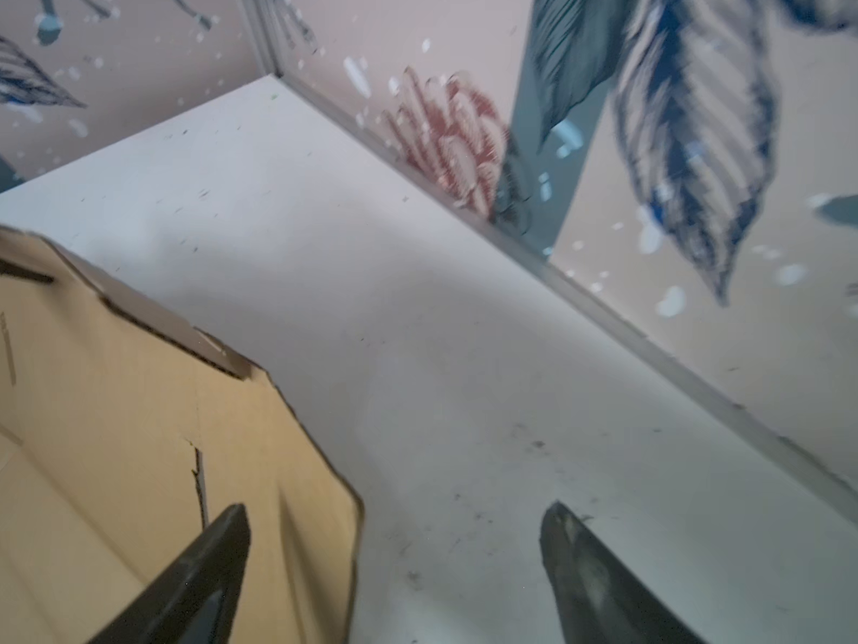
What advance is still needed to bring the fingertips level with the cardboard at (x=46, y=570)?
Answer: about 9.3 centimetres
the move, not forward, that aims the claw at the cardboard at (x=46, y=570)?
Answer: 25.2 centimetres left, then 18.2 centimetres down
